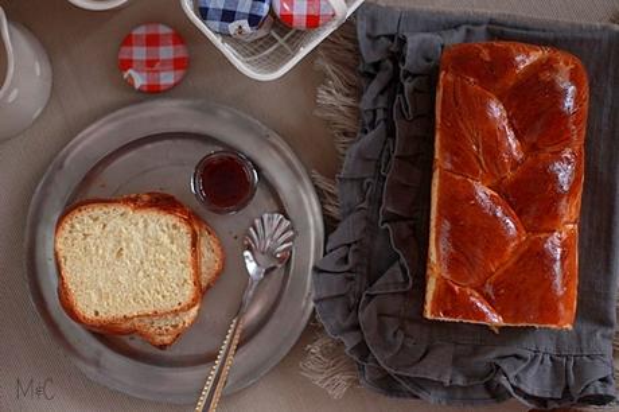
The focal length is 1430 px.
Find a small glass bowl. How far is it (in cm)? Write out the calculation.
Location: (225, 182)
Edge pixels: (191, 185), (257, 178)
Size in the image = sqrt((257 - 191)^2 + (185 - 178)^2) = 66 px
Real size ≈ 4.5 cm
Distance from the camera = focal length * real size / size in the image = 1430 * 4.5 / 66 = 97.5 cm
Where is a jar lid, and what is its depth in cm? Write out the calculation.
Location: (154, 58)
Edge pixels: (119, 62), (187, 54)
Size in the image = sqrt((187 - 119)^2 + (62 - 54)^2) = 68 px
Real size ≈ 4.7 cm
Distance from the camera = focal length * real size / size in the image = 1430 * 4.7 / 68 = 98.8 cm
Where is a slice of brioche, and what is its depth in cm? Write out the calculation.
Location: (127, 259)
Edge pixels: (59, 273), (197, 245)
Size in the image = sqrt((197 - 59)^2 + (273 - 245)^2) = 141 px
Real size ≈ 9.5 cm
Distance from the camera = focal length * real size / size in the image = 1430 * 9.5 / 141 = 96.3 cm
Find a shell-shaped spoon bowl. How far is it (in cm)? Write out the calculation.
Location: (269, 240)
Edge pixels: (265, 271), (275, 213)
Size in the image = sqrt((275 - 265)^2 + (271 - 213)^2) = 59 px
Real size ≈ 4.0 cm
Distance from the camera = focal length * real size / size in the image = 1430 * 4.0 / 59 = 96.9 cm
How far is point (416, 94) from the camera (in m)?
0.955
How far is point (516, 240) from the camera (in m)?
0.919
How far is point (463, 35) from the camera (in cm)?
96.2
